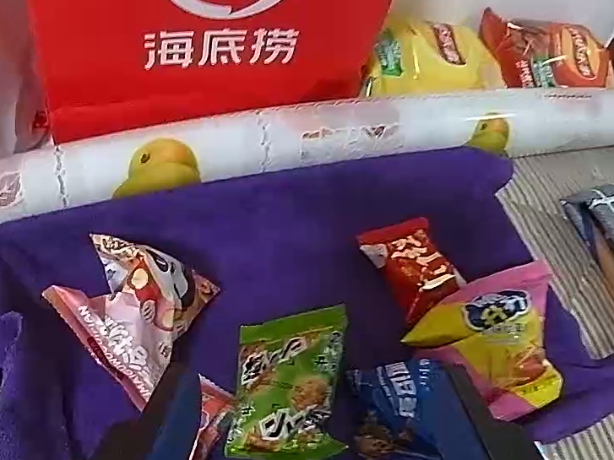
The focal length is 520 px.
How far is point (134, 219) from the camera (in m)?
0.290
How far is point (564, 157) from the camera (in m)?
0.471
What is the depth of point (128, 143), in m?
0.277
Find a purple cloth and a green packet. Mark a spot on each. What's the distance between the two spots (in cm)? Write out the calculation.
Purple cloth: pixel (275, 240), depth ≈ 32.7 cm
Green packet: pixel (290, 359), depth ≈ 23.7 cm
Offset across the image ≈ 5.7 cm
Depth offset = 32.7 - 23.7 = 9.0 cm
Total distance = sqrt(offset across the image^2 + depth offset^2) = sqrt(5.7^2 + 9.0^2) = 10.7 cm
